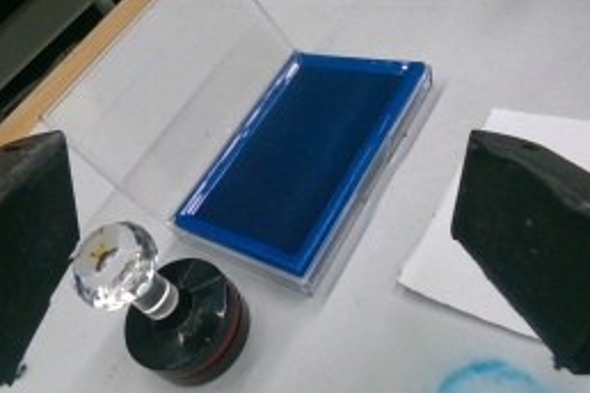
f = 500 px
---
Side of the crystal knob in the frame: left.
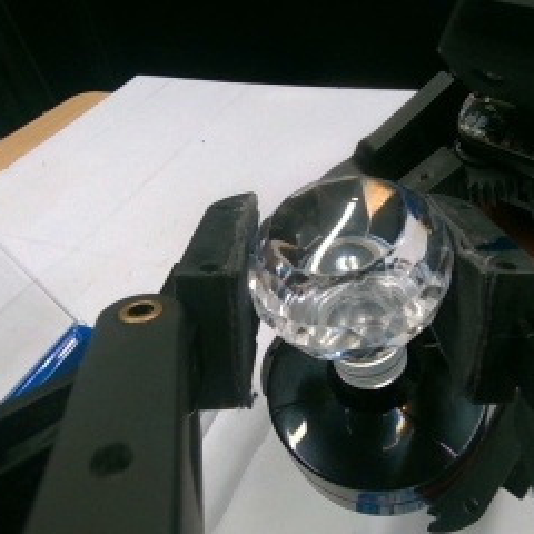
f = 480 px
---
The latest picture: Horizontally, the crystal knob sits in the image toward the right.
